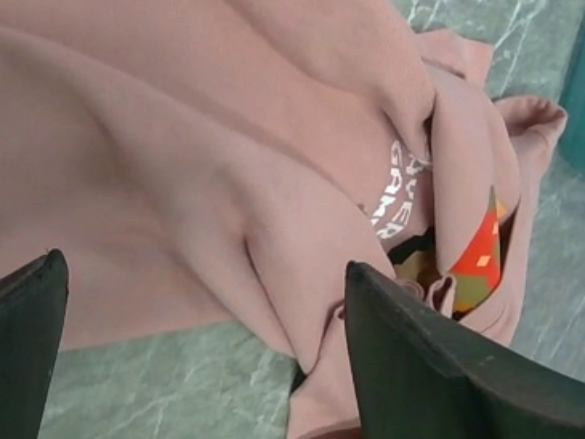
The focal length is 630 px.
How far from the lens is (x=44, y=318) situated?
0.423 ft

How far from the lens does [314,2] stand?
0.791 feet

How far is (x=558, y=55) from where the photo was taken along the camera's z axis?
0.46m

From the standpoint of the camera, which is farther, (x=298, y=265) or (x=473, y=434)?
(x=298, y=265)

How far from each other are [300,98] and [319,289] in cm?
8.7

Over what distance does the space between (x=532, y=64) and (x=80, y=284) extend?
340 mm

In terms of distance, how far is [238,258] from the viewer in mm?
246

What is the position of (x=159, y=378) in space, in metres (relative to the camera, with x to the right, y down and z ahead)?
(-0.059, 0.071, 0.276)

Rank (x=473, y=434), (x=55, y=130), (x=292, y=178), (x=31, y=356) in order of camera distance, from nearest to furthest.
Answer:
(x=473, y=434), (x=31, y=356), (x=55, y=130), (x=292, y=178)

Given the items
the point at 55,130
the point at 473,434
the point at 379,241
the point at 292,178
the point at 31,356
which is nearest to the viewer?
the point at 473,434

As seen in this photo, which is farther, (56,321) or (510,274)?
(510,274)

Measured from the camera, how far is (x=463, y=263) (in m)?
0.35

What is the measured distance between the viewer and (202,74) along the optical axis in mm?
248

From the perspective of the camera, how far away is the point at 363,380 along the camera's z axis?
132 mm

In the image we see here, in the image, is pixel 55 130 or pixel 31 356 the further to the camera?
pixel 55 130

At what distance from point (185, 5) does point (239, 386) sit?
0.18m

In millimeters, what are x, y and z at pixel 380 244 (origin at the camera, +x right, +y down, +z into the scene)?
(47, 13, 347)

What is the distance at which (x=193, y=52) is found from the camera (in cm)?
24.2

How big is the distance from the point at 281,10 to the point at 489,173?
0.472 feet

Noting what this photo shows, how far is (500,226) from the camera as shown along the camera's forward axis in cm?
38.9

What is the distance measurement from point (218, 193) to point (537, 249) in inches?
14.50

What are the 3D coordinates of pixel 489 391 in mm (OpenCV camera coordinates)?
(23, 20, 77)

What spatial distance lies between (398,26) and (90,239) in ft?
0.49
